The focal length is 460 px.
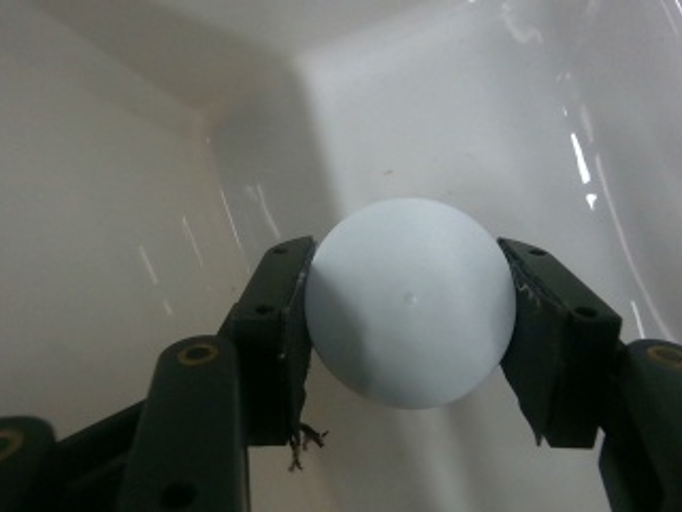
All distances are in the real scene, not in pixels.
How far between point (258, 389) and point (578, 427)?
0.173ft

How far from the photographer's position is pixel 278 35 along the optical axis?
150 millimetres

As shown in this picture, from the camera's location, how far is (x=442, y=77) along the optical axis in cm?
14.4

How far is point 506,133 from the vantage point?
14.2cm

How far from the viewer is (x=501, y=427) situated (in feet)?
0.472

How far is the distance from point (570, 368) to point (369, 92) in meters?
0.107

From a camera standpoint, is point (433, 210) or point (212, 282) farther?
point (212, 282)

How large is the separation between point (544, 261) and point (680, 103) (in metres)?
0.088

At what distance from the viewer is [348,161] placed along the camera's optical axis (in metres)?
0.150

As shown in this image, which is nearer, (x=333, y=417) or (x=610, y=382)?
(x=610, y=382)

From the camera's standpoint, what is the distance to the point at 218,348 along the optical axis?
7.3 centimetres

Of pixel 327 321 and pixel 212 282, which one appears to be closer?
pixel 327 321

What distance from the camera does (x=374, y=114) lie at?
0.148 metres

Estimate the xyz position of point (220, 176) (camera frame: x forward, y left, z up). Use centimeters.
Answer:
(15.7, 4.0, 2.7)

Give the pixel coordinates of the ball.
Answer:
(412, 299)

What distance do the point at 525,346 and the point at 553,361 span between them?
1.0 centimetres

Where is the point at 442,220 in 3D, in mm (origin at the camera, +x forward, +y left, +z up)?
(88, -19, 7)

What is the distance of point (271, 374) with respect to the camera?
0.247 ft
